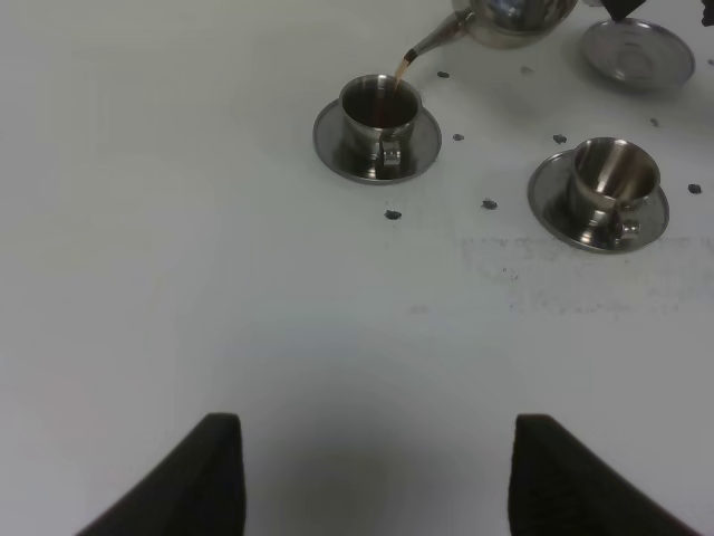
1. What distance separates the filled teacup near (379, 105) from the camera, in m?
Along the camera's viewing axis, the filled teacup near (379, 105) is 0.513 m out.
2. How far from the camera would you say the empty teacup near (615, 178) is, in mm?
The empty teacup near (615, 178) appears at a camera distance of 480 mm.
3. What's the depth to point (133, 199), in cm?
From the viewpoint of this photo, point (133, 199) is 48.0 cm away.
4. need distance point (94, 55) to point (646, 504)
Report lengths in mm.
A string stretched from point (94, 55) to point (646, 504) would measure 585 mm.
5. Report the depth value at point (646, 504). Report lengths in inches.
Relative to the camera, point (646, 504) sits at a depth of 3.6 in.
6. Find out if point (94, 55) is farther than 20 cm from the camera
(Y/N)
Y.
